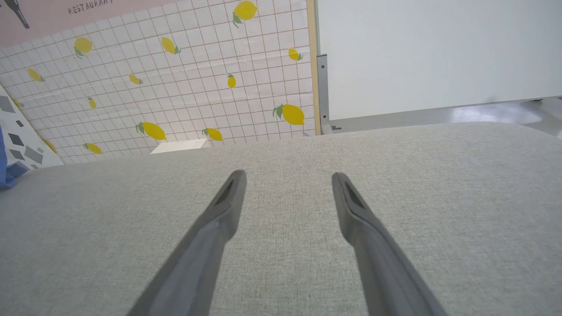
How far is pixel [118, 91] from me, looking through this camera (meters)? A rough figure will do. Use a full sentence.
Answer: The depth of pixel [118, 91] is 0.81 metres.
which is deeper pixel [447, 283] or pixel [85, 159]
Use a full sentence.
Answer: Of pixel [447, 283] and pixel [85, 159], the more distant from the viewpoint is pixel [85, 159].
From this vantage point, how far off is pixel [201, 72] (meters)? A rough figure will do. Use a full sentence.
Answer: Pixel [201, 72] has a depth from the camera of 0.75 metres.
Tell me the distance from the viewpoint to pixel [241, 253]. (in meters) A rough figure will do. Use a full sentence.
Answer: The z-distance from the camera to pixel [241, 253] is 0.17 metres.
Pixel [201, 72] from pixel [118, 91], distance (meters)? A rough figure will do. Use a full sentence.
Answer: In the real scene, pixel [201, 72] and pixel [118, 91] are separated by 0.35 metres, point to point.
